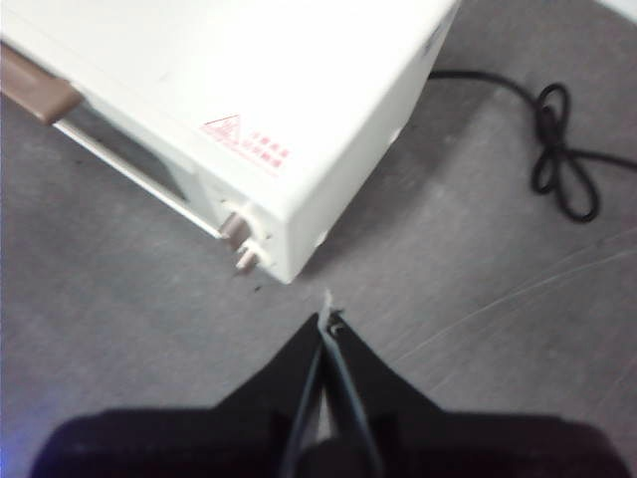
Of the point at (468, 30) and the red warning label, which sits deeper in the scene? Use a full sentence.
Of the point at (468, 30) and the red warning label, the more remote from the camera is the point at (468, 30).
